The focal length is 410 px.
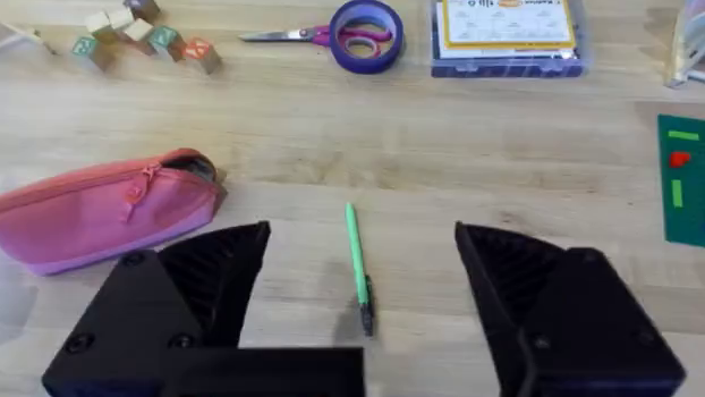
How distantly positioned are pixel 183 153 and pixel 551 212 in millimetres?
405

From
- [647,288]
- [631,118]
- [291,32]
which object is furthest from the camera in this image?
[291,32]

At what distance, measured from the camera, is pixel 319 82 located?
54.9 cm

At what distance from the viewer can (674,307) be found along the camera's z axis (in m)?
0.419

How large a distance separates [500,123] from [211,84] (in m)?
0.380

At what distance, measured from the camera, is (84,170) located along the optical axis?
1.367ft

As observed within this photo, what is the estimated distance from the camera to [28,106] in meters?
0.563

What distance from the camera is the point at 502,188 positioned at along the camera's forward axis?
1.567ft

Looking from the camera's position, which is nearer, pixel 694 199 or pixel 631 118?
pixel 694 199

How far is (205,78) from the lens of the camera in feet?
1.843

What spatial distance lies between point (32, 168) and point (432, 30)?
53.5 centimetres

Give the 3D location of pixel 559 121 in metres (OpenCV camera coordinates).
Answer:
(0.254, -0.094, 0.505)

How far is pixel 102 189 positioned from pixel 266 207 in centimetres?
16.6

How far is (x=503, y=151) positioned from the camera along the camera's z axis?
1.625 ft

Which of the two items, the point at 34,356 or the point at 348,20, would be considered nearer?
the point at 34,356

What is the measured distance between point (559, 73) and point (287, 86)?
0.350 meters

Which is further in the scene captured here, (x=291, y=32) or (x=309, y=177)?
(x=291, y=32)

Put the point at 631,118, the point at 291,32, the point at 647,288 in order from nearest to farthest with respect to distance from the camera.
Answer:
1. the point at 647,288
2. the point at 631,118
3. the point at 291,32

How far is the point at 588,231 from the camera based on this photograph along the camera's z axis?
45.3 cm

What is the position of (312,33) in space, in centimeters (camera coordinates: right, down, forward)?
(-5.5, -22.7, 56.9)

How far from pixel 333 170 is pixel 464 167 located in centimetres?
15.6

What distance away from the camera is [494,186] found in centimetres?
48.0

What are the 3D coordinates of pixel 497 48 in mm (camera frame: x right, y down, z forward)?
(178, -185, 504)
